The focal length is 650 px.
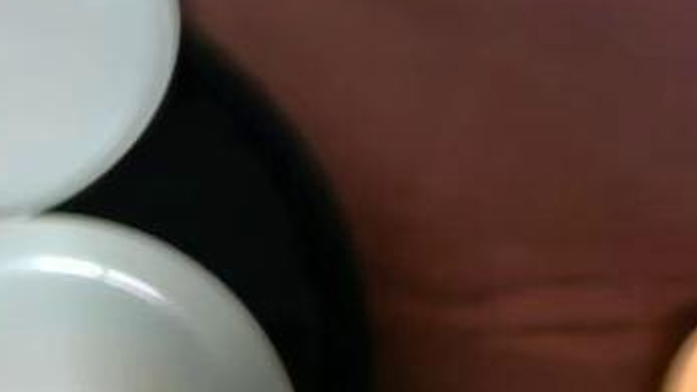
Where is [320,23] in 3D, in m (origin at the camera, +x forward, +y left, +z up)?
(0.361, 0.017, 0.093)

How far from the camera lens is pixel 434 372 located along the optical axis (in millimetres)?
276

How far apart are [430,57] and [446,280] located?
135mm

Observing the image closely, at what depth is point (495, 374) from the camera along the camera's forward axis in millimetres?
286

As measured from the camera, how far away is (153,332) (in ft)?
0.77

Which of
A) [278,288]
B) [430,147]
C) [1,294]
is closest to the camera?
[1,294]

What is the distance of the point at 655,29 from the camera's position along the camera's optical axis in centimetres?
45.4

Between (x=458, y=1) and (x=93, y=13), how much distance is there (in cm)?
21.8

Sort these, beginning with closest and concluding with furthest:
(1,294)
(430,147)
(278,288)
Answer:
(1,294) → (278,288) → (430,147)

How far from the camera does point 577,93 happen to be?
39.8 cm

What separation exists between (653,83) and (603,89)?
0.04 m

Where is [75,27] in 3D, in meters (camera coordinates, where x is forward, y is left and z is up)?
(0.277, 0.120, 0.074)

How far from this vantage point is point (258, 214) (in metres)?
0.28

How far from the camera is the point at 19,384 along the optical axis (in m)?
0.21

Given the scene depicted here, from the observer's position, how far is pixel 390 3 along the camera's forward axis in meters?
0.39

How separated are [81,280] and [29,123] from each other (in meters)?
0.07

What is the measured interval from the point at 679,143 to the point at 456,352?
0.21m

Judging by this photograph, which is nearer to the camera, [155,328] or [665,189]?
[155,328]

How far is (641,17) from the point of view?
1.497ft

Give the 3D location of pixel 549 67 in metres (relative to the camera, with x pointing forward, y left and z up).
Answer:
(0.401, -0.114, 0.073)

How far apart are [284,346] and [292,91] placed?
0.441 feet

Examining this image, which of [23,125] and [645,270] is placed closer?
[23,125]

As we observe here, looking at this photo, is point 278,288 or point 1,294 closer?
point 1,294
